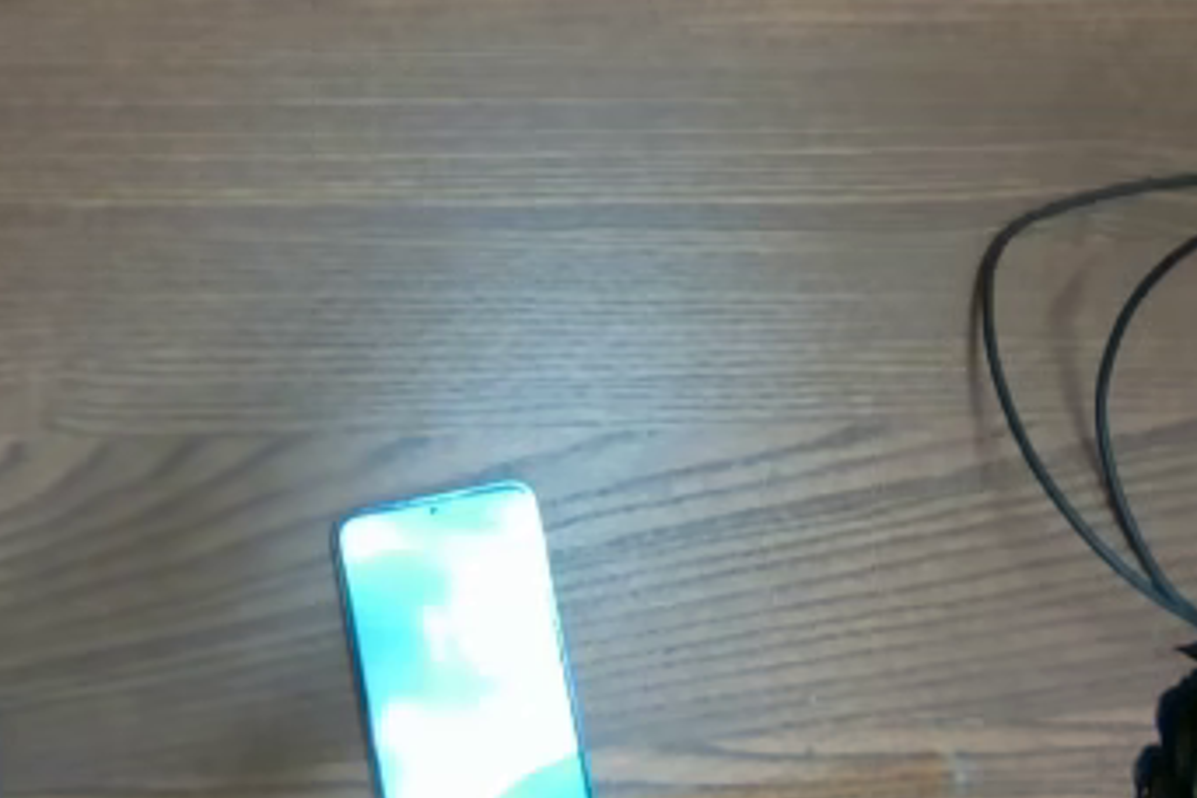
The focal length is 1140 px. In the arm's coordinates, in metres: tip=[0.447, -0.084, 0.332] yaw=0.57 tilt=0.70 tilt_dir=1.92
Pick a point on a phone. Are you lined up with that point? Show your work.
Phone: pixel (446, 561)
Going straight down, the gripper lands at: (362, 630)
Gap right in the image ≈ 0.029 m
Gap up in the image ≈ 0.025 m
Image right, in the arm's axes = (cos(yaw), sin(yaw)) = (cos(0.57), sin(0.57)) = (0.842, 0.540)
Image up, in the arm's axes = (-sin(yaw), cos(yaw)) = (-0.540, 0.842)
Move = gap right × image right + gap up × image up = 0.029 × (0.842, 0.540) + 0.025 × (-0.540, 0.842) = (0.011, 0.037) m
Goal = tip + move = (0.447, -0.084) + (0.011, 0.037) = (0.458, -0.047) m
Distance to move = √(0.011² + 0.037²) = 0.039 m
Lined up (within 0.02 m)? 0.039 ≥ 0.02, so no
